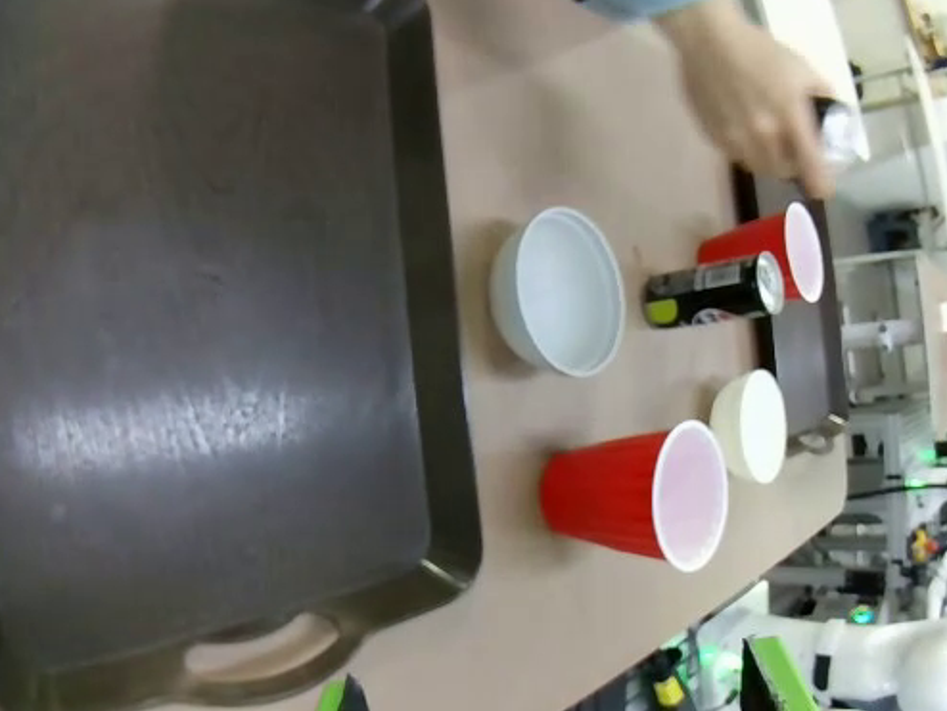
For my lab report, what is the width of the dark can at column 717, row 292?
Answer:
4.7cm.
